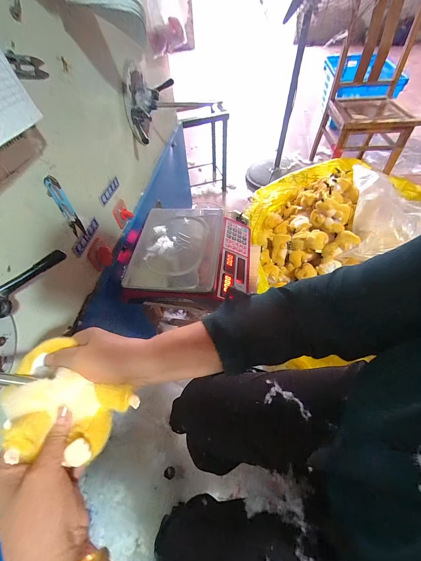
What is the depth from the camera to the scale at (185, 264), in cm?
65.8
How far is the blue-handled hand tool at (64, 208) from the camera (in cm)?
43.6
